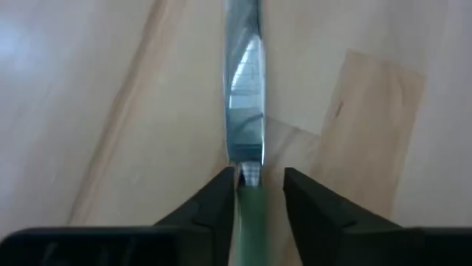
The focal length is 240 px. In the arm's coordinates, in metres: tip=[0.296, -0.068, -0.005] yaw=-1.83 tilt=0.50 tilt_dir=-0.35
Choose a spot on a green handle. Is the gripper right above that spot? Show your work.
Green handle: at (251, 217)
Where the gripper would land: (260, 177)
Gap right in the image ≈ -0.005 m
Gap up in the image ≈ -0.017 m
Image right, in the arm's axes = (cos(yaw), sin(yaw)) = (cos(-1.83), sin(-1.83)) = (-0.256, -0.967)
Image up, in the arm's axes = (-sin(yaw), cos(yaw)) = (0.967, -0.256)
Move = gap right × image right + gap up × image up = -0.005 × (-0.256, -0.967) + (-0.017) × (0.967, -0.256) = (-0.015, 0.009) m
Target = tip + move = (0.296, -0.068) + (-0.015, 0.009) = (0.281, -0.059) m
Length of the move = √((-0.015)² + 0.009²) = 0.017 m
Lined up (within 0.02 m)? 0.017 < 0.02, so yes
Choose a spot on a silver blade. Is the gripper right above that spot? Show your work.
Silver blade: at (245, 111)
Where the gripper would land: (260, 177)
Gap right in the image ≈ -0.008 m
Gap up in the image ≈ 0.029 m
Image right, in the arm's axes = (cos(yaw), sin(yaw)) = (cos(-1.83), sin(-1.83)) = (-0.256, -0.967)
Image up, in the arm's axes = (-sin(yaw), cos(yaw)) = (0.967, -0.256)
Move = gap right × image right + gap up × image up = -0.008 × (-0.256, -0.967) + 0.029 × (0.967, -0.256) = (0.030, 0.000) m
Target = tip + move = (0.296, -0.068) + (0.030, 0.000) = (0.326, -0.068) m
Length of the move = √(0.030² + 0.000²) = 0.030 m
Lined up (within 0.02 m)? 0.030 ≥ 0.02, so no
